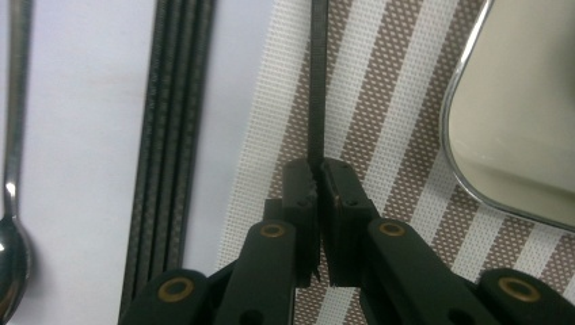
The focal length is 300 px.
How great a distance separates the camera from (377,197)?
115 millimetres

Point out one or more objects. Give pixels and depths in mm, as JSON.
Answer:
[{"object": "striped mat", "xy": [399, 102], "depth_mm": 106}]

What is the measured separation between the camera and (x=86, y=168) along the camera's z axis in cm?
12.2

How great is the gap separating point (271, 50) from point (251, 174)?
0.047 meters

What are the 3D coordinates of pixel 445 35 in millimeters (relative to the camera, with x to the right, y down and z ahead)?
(54, -44, 100)

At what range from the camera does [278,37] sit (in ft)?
0.342

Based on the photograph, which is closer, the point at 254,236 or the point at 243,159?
the point at 254,236

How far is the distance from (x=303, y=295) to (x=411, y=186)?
6.5 centimetres

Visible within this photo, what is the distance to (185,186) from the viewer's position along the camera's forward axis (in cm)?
11.7

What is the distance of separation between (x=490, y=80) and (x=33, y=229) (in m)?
0.194

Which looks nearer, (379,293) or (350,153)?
(379,293)

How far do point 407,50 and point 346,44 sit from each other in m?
0.021

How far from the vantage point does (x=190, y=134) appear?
4.43 inches

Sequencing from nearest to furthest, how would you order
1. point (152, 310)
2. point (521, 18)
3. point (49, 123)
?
point (152, 310) → point (521, 18) → point (49, 123)

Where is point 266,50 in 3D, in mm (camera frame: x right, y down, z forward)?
(-7, -40, 105)

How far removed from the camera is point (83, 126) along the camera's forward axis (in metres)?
0.117

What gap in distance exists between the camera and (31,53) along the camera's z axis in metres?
0.112

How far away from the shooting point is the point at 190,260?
0.128 meters
